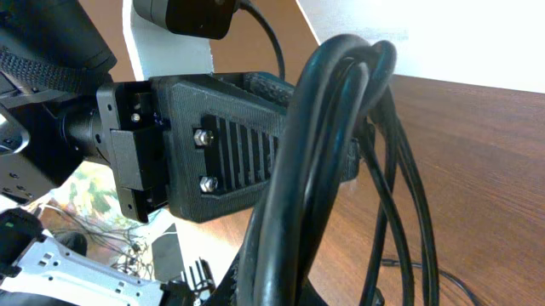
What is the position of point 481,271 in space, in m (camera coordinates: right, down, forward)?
(0.294, 0.167, 0.381)

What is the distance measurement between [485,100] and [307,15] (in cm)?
62.4

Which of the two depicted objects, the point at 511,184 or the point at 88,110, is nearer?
the point at 88,110

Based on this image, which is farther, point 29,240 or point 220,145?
point 29,240

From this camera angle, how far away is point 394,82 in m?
0.786

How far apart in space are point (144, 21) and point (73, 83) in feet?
0.181

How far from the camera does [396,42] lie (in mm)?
724

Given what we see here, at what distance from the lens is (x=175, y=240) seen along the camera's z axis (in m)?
2.346

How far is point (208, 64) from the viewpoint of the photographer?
0.181 meters

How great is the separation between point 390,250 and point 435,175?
171 millimetres

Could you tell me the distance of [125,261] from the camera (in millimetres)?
2557

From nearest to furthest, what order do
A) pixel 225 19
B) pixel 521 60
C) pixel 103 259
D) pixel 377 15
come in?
pixel 225 19 < pixel 521 60 < pixel 377 15 < pixel 103 259

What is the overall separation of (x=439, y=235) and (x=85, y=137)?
1.623 ft

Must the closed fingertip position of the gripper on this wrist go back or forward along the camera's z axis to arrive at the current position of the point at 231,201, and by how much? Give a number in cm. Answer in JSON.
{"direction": "forward", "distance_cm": 2.7}

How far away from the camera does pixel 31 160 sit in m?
0.171

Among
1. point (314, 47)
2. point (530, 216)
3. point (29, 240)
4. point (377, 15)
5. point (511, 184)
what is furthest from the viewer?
point (314, 47)

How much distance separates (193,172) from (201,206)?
1.6cm

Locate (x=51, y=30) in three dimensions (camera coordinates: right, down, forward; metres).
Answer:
(-0.115, -0.064, 0.144)

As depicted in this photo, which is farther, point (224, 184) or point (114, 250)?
point (114, 250)

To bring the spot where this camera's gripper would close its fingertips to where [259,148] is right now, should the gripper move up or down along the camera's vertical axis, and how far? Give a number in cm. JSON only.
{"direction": "up", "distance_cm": 3.6}

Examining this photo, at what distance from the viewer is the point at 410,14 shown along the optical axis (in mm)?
629

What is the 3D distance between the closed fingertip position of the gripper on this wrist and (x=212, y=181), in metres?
0.042

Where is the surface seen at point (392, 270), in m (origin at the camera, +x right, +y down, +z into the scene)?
(0.198, 0.193, 0.444)

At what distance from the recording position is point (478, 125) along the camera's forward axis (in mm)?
542

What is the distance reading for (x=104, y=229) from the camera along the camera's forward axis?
8.168 feet

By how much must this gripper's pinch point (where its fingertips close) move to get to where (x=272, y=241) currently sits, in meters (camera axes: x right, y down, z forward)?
(0.000, -0.018, -0.045)

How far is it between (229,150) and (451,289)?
42.7cm
